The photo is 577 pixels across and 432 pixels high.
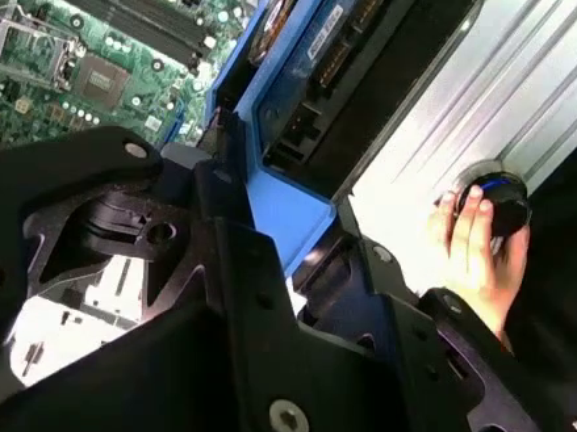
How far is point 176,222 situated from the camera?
0.353 ft

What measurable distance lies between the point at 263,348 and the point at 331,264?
0.197ft

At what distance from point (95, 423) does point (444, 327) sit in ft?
0.266

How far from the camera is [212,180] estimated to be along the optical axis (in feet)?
0.369

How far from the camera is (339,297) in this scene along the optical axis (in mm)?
123

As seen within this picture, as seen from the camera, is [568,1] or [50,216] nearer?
[50,216]

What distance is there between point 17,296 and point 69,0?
0.411 meters

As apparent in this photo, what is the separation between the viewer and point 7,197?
0.076m

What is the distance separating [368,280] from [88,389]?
68 millimetres

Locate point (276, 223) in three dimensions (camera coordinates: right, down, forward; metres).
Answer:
(-0.003, 0.002, 0.138)

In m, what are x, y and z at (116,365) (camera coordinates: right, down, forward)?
(-0.023, 0.020, 0.068)

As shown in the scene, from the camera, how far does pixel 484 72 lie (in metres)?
0.485

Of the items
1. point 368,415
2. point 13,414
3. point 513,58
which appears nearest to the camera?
point 13,414

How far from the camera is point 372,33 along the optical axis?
0.399 ft

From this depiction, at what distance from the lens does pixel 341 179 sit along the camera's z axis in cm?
13.7

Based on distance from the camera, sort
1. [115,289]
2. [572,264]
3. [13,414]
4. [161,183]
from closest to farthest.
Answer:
[13,414] < [161,183] < [115,289] < [572,264]

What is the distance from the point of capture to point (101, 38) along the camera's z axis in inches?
16.74

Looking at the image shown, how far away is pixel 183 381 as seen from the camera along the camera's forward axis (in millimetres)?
71

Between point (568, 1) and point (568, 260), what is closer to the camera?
point (568, 1)

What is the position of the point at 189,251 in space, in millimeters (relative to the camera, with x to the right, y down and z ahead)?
(-19, 7, 99)

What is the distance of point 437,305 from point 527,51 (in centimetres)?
43.2

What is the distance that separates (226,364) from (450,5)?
0.093 metres

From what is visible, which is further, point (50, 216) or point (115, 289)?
point (115, 289)
